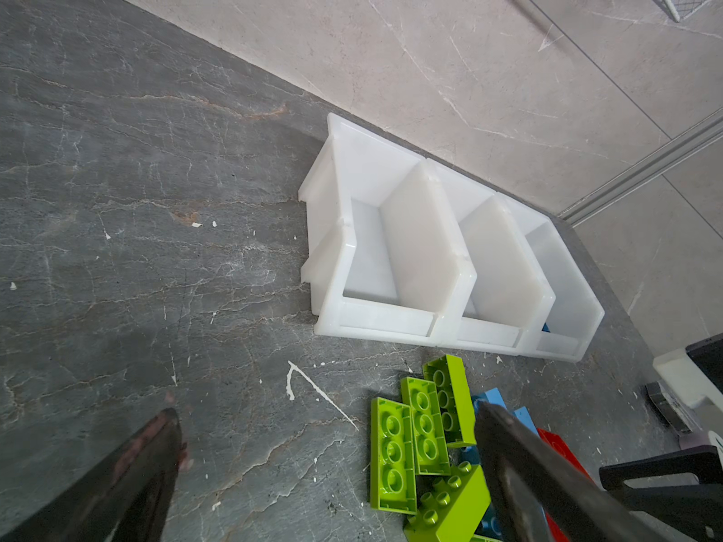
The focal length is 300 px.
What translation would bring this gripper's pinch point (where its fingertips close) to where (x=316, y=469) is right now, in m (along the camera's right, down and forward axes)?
(-0.021, 0.075, 0.107)

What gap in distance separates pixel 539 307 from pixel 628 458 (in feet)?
0.820

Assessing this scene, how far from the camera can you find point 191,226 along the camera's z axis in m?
0.230

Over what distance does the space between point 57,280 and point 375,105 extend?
47.6cm

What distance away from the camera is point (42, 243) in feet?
0.556

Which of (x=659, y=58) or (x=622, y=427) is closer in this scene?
(x=622, y=427)

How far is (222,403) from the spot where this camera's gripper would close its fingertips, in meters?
0.125

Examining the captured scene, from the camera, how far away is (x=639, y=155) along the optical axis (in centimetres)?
71.6

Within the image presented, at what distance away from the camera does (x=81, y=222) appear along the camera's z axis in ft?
0.613

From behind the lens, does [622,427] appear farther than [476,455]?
Yes

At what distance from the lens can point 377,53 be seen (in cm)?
44.2

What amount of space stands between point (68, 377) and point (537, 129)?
738mm

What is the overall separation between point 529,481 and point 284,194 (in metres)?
0.285

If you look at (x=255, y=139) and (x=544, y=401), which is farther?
(x=544, y=401)

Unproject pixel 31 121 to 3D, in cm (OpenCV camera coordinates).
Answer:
(-24.4, -10.3, 19.7)

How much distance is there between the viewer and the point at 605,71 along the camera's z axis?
0.538 m

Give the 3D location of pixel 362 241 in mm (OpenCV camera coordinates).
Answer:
(0, -31, 333)

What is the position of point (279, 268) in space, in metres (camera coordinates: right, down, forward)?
(-0.072, -0.003, 0.259)

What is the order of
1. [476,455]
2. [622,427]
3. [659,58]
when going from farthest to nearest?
1. [659,58]
2. [622,427]
3. [476,455]

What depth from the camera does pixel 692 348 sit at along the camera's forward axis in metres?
0.233

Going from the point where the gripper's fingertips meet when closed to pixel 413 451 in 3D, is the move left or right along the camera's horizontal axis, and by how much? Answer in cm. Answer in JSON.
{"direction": "right", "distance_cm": 4.6}

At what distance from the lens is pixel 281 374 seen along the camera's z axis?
0.715ft

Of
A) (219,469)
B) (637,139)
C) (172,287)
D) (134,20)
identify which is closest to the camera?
(219,469)

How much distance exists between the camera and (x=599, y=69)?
534 millimetres

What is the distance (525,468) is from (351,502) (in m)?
0.174

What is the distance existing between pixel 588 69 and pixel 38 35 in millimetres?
735

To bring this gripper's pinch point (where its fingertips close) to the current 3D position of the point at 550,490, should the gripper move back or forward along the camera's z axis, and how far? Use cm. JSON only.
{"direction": "back", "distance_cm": 3.1}
